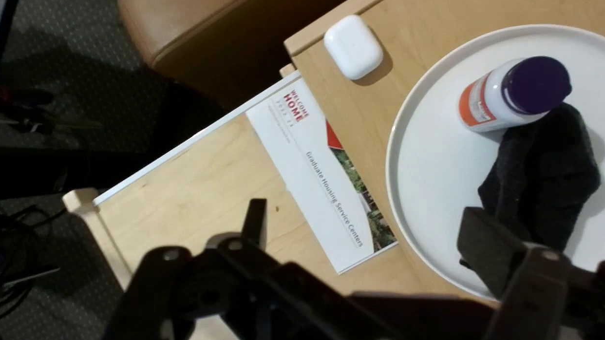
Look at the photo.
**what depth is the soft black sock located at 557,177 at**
0.32m

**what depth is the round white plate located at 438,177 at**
0.36m

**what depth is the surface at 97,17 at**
1.22m

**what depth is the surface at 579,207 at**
0.32m

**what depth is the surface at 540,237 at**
0.33m

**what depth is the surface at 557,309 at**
0.09m

